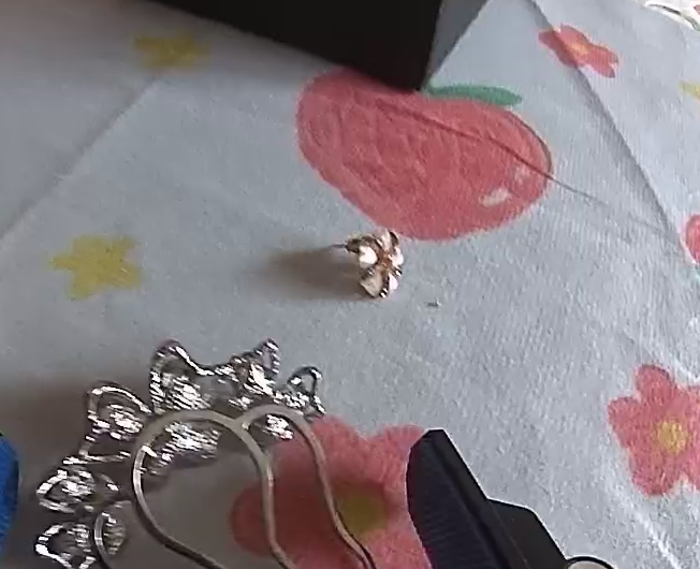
the hair comb seen at (189, 436) range from camera: 12.1 centimetres
pixel (368, 191) range from camera: 17.9 centimetres
pixel (152, 489) range from camera: 12.1 centimetres
pixel (402, 148) range from camera: 19.3 centimetres
